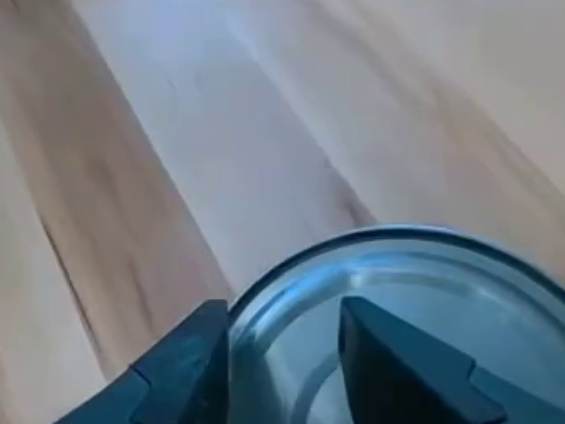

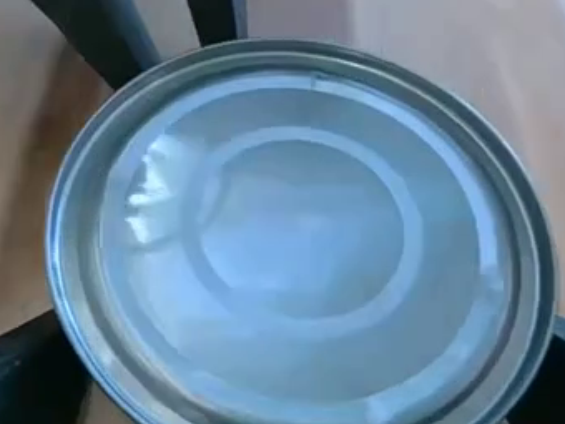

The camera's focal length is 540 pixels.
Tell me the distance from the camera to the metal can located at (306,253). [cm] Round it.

8 cm

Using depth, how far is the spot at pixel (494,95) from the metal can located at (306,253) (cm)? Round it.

10 cm

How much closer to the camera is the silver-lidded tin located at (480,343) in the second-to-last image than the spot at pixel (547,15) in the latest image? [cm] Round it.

5 cm

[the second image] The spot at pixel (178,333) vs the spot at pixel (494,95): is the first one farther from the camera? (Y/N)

N

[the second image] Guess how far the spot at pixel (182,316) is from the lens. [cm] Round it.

8 cm

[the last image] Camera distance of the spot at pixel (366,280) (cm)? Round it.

8 cm

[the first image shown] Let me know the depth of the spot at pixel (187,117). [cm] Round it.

17 cm

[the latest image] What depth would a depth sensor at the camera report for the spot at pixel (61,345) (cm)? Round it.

9 cm

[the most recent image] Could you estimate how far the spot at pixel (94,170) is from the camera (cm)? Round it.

8 cm

